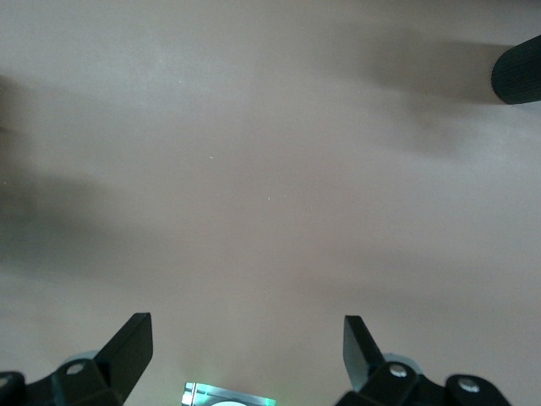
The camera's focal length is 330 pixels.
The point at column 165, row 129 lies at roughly 59.7 cm from the camera.
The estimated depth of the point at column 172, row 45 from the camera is 57.0 cm.
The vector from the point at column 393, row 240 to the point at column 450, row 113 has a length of 24.8 cm.
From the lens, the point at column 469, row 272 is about 62.3 cm away.
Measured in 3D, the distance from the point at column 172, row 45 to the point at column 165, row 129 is 14.7 cm.
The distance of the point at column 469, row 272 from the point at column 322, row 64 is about 47.7 cm.
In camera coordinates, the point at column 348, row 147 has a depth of 59.0 cm.
